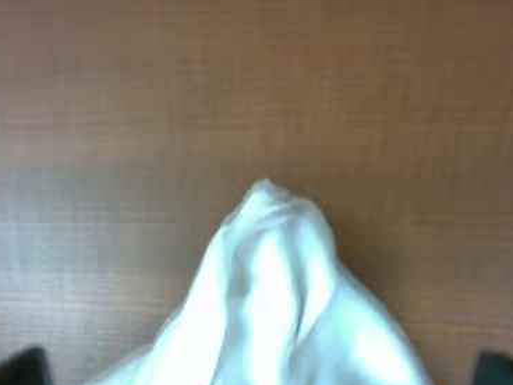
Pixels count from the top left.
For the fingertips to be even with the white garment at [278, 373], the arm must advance 4 centimeters.
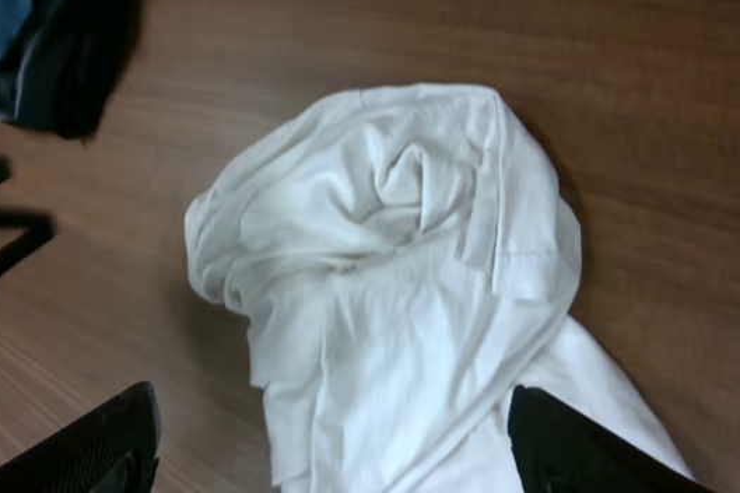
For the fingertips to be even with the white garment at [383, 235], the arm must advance 18 centimeters.
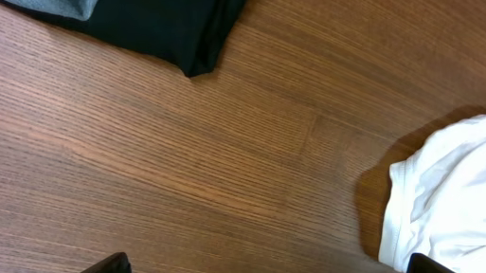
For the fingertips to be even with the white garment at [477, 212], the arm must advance 15 centimeters.
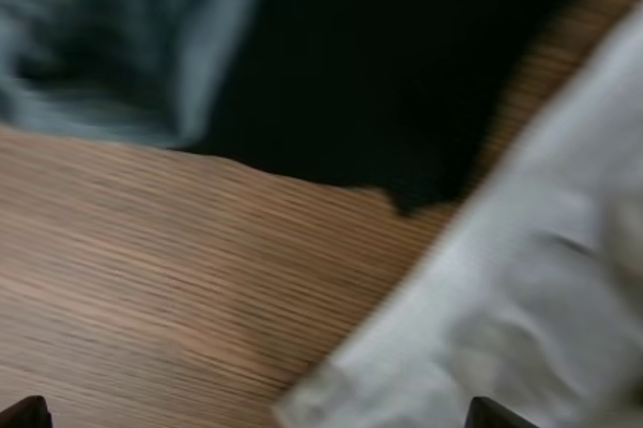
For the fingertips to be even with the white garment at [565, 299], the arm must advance 7 centimeters.
